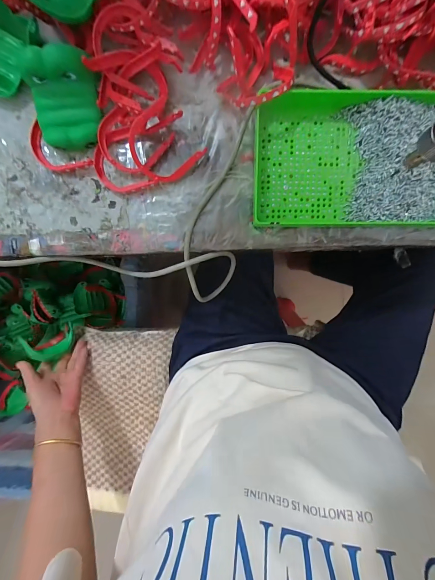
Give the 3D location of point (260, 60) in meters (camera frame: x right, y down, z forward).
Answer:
(0.053, -0.281, 0.329)

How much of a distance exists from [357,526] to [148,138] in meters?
0.42

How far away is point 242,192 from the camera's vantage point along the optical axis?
341 millimetres

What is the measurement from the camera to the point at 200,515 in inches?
7.09

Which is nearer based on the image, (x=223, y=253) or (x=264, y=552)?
(x=264, y=552)

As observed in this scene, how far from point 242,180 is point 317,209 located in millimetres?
100

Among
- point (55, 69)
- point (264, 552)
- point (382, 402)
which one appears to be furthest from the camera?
point (382, 402)

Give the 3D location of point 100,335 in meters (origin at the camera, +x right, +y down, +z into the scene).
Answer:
(-0.238, 0.092, 0.546)

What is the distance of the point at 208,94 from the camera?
0.34 m

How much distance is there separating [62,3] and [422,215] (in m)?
0.46

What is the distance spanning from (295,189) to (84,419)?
56.4 centimetres

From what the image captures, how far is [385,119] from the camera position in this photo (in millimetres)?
310

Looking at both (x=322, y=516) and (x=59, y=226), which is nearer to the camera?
(x=322, y=516)

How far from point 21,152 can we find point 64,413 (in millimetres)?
369

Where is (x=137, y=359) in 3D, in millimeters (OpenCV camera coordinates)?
(-152, 132, 513)

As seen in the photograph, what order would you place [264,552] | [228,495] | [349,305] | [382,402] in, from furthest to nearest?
[349,305] > [382,402] > [228,495] > [264,552]

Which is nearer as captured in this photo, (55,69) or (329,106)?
(55,69)

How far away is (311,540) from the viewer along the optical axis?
167 mm

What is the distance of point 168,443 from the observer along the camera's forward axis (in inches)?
13.69

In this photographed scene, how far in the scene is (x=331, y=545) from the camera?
16.7cm

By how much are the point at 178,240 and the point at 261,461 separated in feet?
0.84

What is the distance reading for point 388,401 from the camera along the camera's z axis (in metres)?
0.44

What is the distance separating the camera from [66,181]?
1.106 ft
